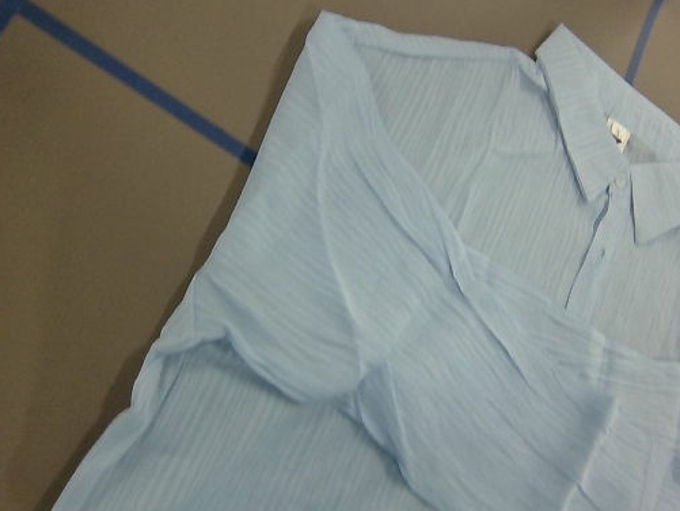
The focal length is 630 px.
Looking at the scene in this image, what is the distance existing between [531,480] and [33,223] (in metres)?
0.359

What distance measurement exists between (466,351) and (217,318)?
0.173 meters

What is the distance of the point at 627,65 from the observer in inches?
21.06

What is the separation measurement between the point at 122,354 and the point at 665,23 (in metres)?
0.535

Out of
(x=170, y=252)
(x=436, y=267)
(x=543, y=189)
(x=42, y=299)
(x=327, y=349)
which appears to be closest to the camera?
(x=42, y=299)

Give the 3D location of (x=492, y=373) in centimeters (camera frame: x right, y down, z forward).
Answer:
(10.5, 8.1, 43.9)

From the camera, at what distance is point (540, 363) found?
45.8cm

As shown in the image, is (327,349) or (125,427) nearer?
(125,427)

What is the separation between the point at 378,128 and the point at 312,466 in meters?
0.217

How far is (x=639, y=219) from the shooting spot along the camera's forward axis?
52.1 cm

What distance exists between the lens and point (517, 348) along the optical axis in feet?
1.477

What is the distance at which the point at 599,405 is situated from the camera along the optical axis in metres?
0.478

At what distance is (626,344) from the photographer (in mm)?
498

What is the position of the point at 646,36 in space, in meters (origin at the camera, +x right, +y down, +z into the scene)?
(0.269, -0.192, 0.549)

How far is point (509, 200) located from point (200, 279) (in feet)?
0.772

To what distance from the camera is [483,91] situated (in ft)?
1.516

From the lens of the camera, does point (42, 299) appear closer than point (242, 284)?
Yes

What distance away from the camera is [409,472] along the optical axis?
0.402 m

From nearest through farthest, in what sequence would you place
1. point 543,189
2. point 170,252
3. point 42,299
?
point 42,299 < point 170,252 < point 543,189

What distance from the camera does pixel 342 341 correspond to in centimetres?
39.1

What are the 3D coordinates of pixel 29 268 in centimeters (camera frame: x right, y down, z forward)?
(-15.7, 0.7, 31.8)

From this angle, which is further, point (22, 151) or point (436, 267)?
point (436, 267)

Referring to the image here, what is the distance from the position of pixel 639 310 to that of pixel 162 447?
38.0cm
